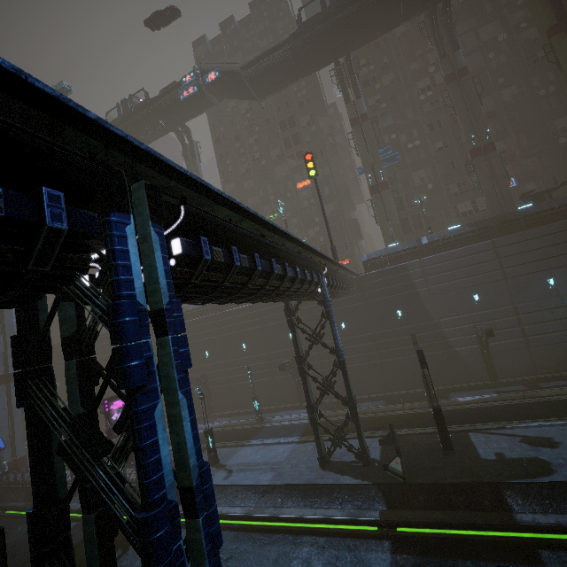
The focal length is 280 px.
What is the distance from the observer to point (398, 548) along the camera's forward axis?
11.6m

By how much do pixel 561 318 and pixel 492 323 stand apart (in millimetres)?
4769

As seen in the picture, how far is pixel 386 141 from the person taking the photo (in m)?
38.3

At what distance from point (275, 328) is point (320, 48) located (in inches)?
1274

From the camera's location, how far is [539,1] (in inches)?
1116

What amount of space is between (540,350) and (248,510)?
1016 inches

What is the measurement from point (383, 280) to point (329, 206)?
18307 mm

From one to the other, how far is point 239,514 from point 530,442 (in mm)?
15655

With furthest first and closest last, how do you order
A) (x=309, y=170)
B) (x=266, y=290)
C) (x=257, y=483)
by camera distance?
(x=309, y=170) → (x=257, y=483) → (x=266, y=290)

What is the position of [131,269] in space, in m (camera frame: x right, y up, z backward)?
(-2.49, 0.22, -4.64)

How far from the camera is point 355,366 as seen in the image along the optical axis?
29031mm

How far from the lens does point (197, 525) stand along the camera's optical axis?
15.1 feet

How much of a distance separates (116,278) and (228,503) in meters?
18.0

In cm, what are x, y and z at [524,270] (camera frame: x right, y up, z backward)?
(2057, 110, -2425)

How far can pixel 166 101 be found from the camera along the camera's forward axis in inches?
1511

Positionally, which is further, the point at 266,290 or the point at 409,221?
the point at 409,221

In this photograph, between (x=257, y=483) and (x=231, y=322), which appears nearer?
(x=257, y=483)

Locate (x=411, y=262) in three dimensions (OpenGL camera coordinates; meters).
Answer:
(12.43, 2.02, -27.53)

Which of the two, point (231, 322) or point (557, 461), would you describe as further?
point (231, 322)

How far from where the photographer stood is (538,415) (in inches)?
677

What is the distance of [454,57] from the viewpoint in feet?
101

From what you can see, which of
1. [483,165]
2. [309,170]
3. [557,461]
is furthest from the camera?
[483,165]

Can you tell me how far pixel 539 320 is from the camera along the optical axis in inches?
934
